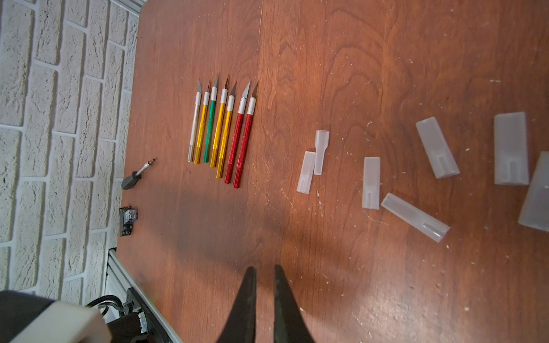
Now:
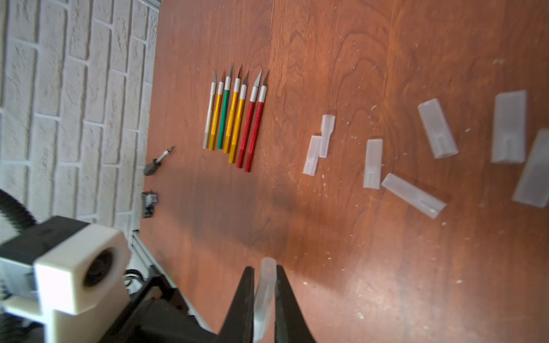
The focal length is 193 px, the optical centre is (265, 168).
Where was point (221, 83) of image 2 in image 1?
[207, 93]
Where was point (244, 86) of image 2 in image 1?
[231, 97]
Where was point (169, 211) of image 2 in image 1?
[150, 228]
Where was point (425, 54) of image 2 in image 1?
[421, 71]
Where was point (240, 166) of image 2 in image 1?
[228, 182]
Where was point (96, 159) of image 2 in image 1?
[67, 173]
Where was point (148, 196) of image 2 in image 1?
[127, 212]
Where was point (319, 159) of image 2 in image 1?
[314, 176]
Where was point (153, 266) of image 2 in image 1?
[132, 289]
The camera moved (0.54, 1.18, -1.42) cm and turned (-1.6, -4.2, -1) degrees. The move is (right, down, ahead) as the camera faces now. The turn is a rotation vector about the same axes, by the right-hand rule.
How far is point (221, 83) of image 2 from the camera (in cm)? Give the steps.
In image 1: (207, 93)
Lens distortion: small, but non-square pixels can throw off triangulation
Depth by eye ~ 33.0 cm
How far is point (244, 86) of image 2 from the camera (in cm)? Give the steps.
In image 1: (231, 97)
Lens distortion: small
With the camera's turn undone = (231, 97) rotated by (1.6, 4.2, 1) degrees = (246, 91)
Parallax in y = 91 - 86 = 5 px, too small to triangulate
Depth by eye ~ 29.0 cm
